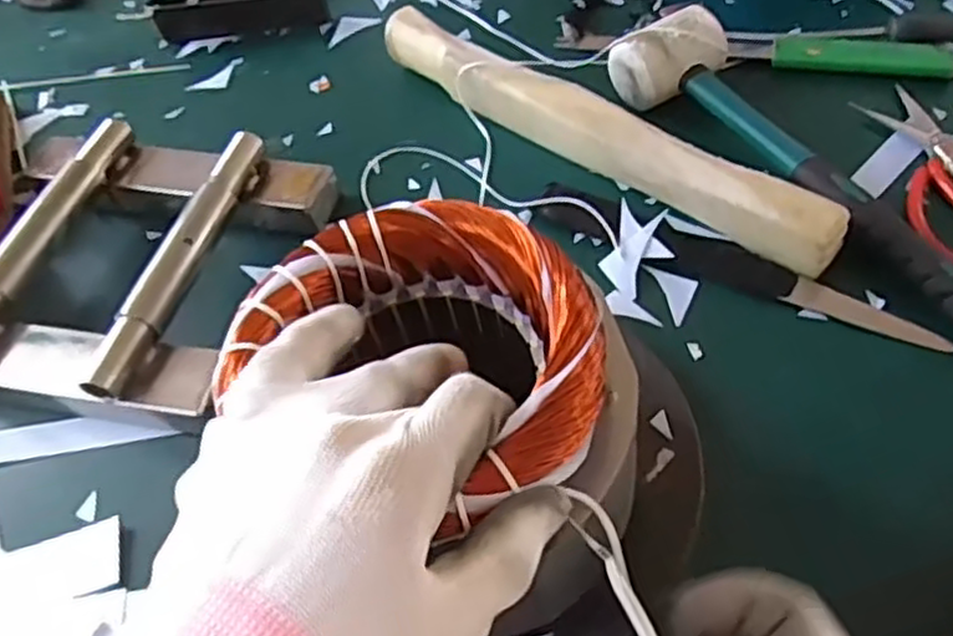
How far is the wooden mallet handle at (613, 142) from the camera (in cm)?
50.9
